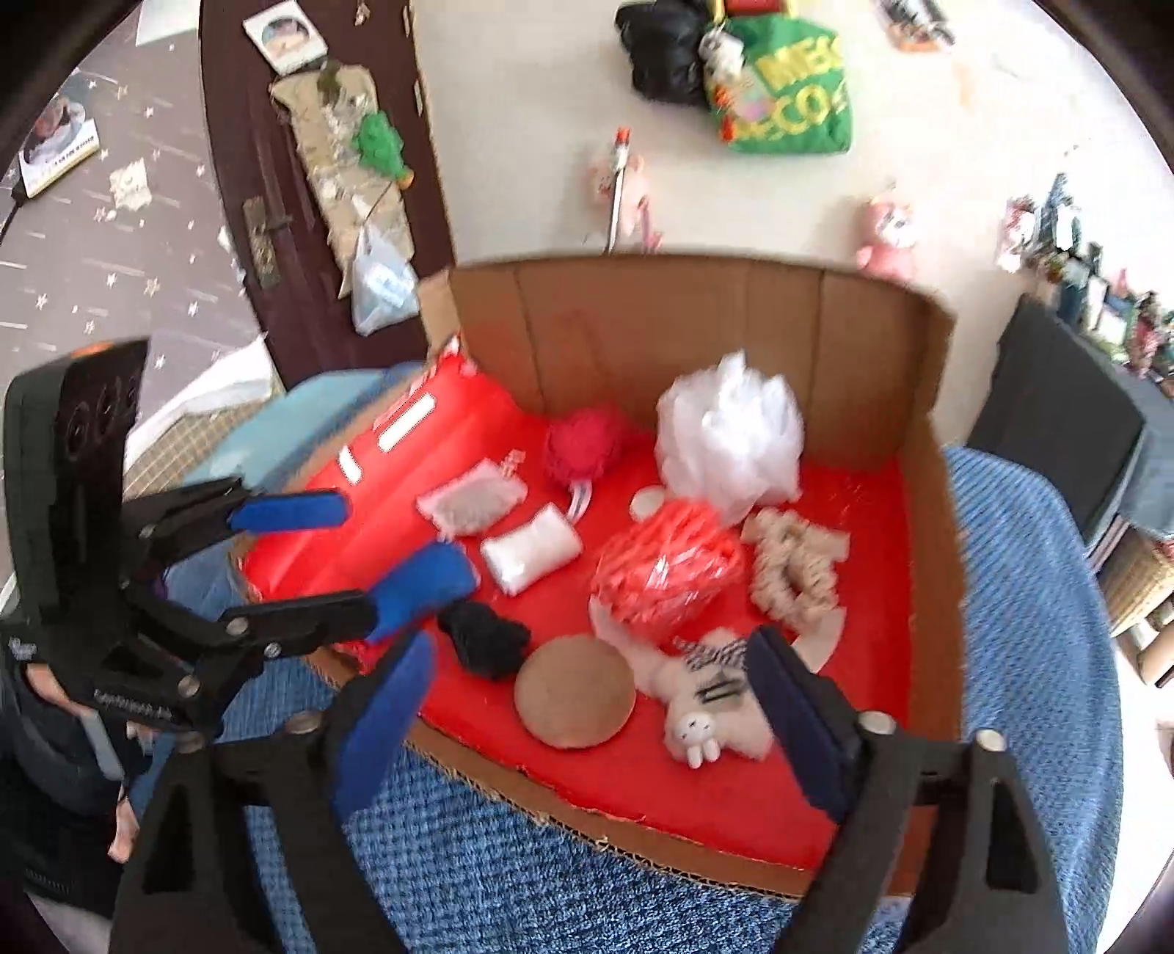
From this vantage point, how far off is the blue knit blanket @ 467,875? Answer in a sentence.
It's about 13.6 centimetres away.

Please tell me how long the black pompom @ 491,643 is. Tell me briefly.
Roughly 4.4 centimetres.

